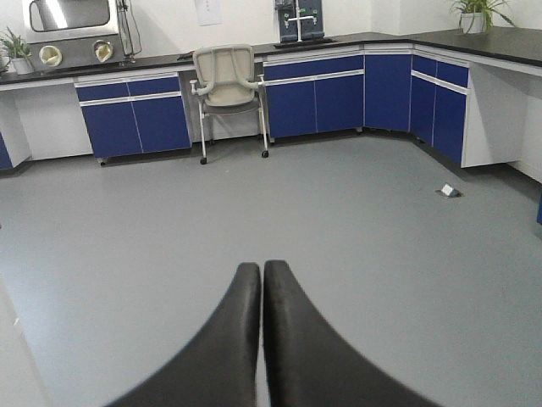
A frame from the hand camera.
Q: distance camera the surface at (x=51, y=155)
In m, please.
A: 3.635 m
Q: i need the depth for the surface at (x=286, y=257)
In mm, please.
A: 1897 mm
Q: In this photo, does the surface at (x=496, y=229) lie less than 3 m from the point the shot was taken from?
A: Yes
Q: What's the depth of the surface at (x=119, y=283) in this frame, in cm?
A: 185.1 cm
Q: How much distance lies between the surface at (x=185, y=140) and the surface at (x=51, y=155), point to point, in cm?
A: 125.5 cm
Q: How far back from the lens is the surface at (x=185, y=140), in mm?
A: 3350 mm
